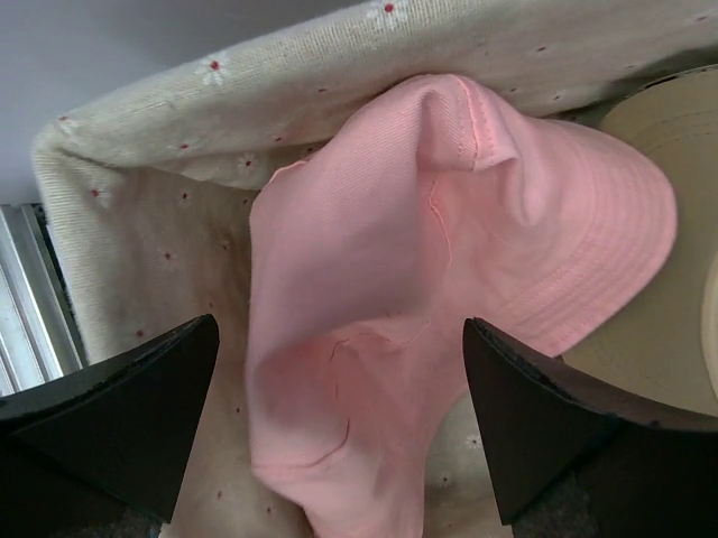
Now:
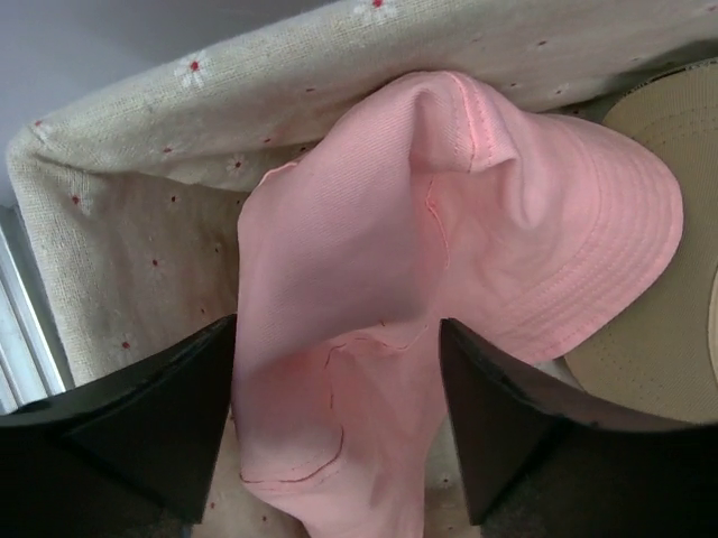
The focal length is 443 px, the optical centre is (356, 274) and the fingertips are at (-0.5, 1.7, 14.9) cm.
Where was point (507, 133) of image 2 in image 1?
[508, 135]
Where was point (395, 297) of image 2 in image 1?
[399, 292]
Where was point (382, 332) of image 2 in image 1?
[387, 325]
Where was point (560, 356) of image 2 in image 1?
[558, 355]
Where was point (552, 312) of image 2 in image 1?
[550, 311]
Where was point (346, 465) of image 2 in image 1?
[351, 453]
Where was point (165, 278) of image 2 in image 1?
[177, 271]
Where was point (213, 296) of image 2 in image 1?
[221, 291]
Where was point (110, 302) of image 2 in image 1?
[125, 291]
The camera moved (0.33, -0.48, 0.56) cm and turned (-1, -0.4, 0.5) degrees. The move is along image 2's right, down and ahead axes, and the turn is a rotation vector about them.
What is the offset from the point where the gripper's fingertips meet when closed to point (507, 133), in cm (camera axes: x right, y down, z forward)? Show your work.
In image 1: (508, 135)
Lens distortion: small
With the camera's turn undone = (508, 135) rotated by (1, 0.4, -0.5) degrees = (511, 125)
Shift in y = 125 - 133 = -8 px, too small to triangulate
Depth: about 13.7 cm
Right of the camera = (x - centre x) * depth / focal length = (507 - 356) * 13.7 / 443 = 4.7 cm
Down from the camera = (y - centre y) * depth / focal length = (133 - 274) * 13.7 / 443 = -4.4 cm
From the fingertips = (right, down, depth) - fingertips = (4.7, -4.4, 13.7) - (-0.5, 1.7, 14.9) = (5.2, -6.1, -1.2) cm
Would the fingertips close on that exact spot? no
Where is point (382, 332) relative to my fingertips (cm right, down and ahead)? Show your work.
In image 1: (387, 325)
Lens distortion: small
With the camera's turn undone = (387, 325) rotated by (1, 0.4, -0.5) degrees = (390, 317)
Shift in y = 317 - 332 = -15 px
Pixels from centre = 317 - 274 = 43 px
Depth = (focal length * move down - pixels from centre * move ahead) / shift = (443 * (-0.48) - 43 * 0.56) / (-15) = (-212.64 - 24.08) / (-15) = -236.72 / (-15) = 15.8 cm
Right of the camera = (x - centre x) * depth / focal length = (382 - 356) * 15.8 / 443 = 0.9 cm
Down from the camera = (y - centre y) * depth / focal length = (332 - 274) * 15.8 / 443 = 2.1 cm
From the fingertips = (right, down, depth) - fingertips = (0.9, 2.1, 15.8) - (-0.5, 1.7, 14.9) = (1.4, 0.4, 0.9) cm
Would the fingertips close on that exact spot? yes
